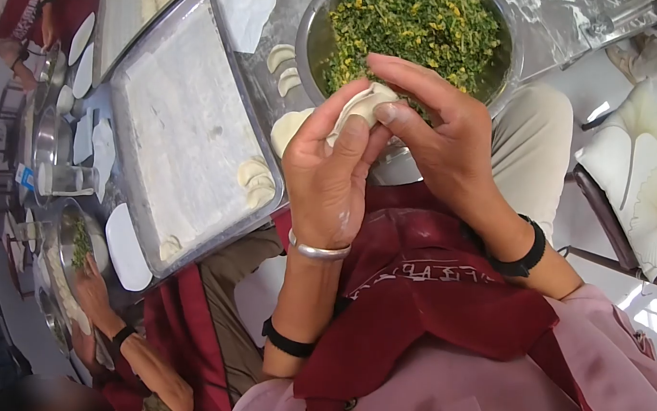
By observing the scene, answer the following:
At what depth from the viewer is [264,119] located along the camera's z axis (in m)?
0.451

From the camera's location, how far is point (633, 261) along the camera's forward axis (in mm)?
432

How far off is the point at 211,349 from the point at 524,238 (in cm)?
64.7

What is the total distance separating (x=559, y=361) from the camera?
145mm

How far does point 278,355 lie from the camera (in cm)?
28.3

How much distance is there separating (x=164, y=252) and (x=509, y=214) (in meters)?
0.560

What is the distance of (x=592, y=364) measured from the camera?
122 mm

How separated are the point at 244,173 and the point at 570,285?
17.79 inches

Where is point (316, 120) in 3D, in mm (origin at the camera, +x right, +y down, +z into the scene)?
(-11, -67, 231)

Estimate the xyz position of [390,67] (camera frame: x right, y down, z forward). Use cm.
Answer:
(4.2, -10.1, 19.9)

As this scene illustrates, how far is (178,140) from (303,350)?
0.436m

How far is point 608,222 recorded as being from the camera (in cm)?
44.5

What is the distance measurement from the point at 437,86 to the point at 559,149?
30.4 centimetres

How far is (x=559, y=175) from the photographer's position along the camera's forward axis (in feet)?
1.140

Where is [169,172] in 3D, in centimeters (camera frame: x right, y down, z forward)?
(-31.1, -5.8, 51.4)

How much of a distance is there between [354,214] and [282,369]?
0.184 metres

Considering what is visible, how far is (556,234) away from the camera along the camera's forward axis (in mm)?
841

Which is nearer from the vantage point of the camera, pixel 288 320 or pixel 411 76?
pixel 411 76

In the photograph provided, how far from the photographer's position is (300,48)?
0.347 meters
